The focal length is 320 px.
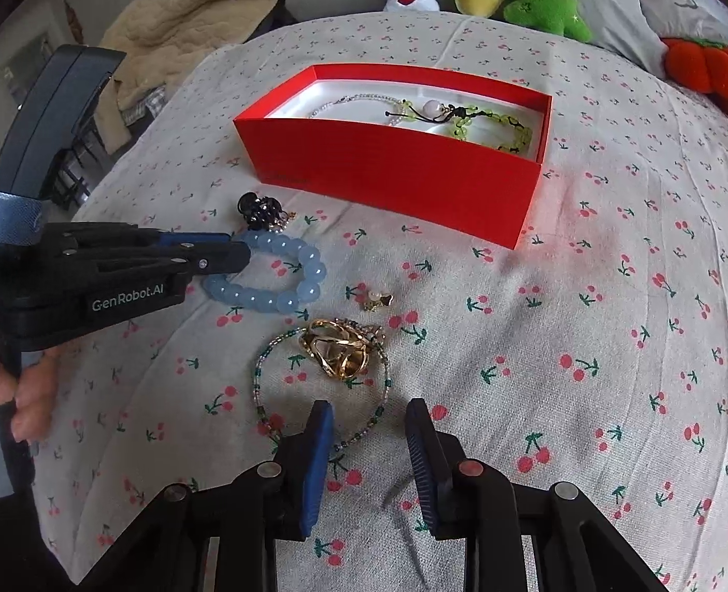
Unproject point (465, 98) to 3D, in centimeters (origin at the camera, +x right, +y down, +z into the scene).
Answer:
(6.3, -12.9, 17.0)

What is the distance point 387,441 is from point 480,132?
0.164 meters

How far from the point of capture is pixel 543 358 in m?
0.116

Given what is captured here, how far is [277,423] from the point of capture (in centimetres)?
12.1

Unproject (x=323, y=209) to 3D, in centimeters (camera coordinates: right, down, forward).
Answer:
(-2.5, -5.3, 18.7)

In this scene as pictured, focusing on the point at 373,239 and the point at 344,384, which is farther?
the point at 373,239

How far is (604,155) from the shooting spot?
17.4cm

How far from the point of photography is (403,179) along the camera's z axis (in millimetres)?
153

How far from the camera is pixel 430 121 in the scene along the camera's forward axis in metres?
0.167

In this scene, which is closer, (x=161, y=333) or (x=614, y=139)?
(x=161, y=333)

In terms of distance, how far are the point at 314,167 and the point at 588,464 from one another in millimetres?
201

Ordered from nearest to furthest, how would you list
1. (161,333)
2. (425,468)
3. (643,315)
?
(425,468) → (643,315) → (161,333)

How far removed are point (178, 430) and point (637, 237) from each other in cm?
27.3

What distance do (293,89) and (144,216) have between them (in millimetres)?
164

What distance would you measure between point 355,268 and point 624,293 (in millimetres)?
140

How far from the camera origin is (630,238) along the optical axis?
141 mm

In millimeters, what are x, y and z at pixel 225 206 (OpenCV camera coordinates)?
(-97, -65, 204)

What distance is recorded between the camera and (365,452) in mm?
108

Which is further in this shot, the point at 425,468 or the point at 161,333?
the point at 161,333

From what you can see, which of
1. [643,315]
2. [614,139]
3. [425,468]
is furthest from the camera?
[614,139]

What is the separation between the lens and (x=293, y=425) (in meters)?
0.120

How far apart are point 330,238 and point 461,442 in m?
0.122

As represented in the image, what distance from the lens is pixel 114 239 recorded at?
5.26 inches
